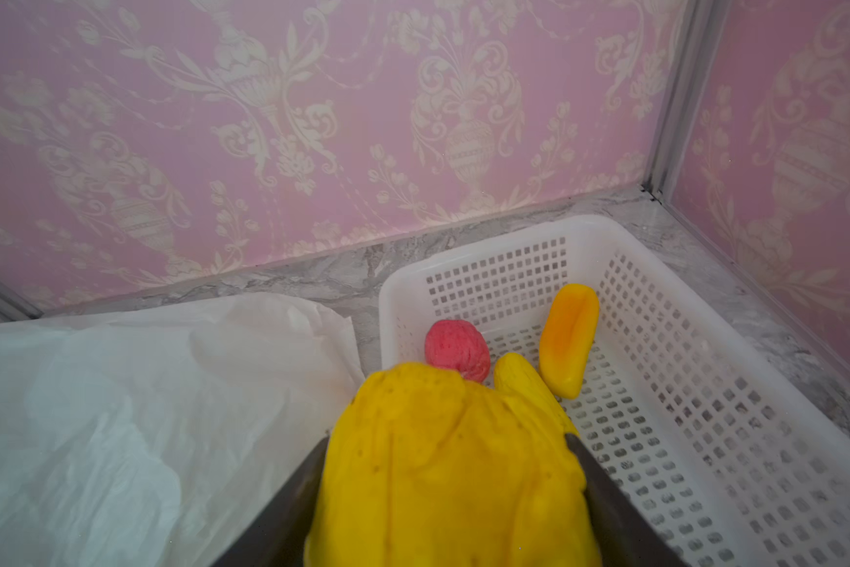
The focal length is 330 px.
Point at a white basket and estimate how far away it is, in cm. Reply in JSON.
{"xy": [753, 486], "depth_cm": 24.3}
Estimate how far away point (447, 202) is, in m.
0.586
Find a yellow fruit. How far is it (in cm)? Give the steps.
Location: (453, 480)
Edge pixels: (325, 465), (578, 465)
Apparent size = 578 - 325 = 253 px
True size ≈ 5.8 cm
Distance from the camera = focal length × true size / apparent size = 330 × 5.8 / 253 = 7.6 cm
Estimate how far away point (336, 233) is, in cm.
58.6
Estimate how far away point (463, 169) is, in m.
0.555
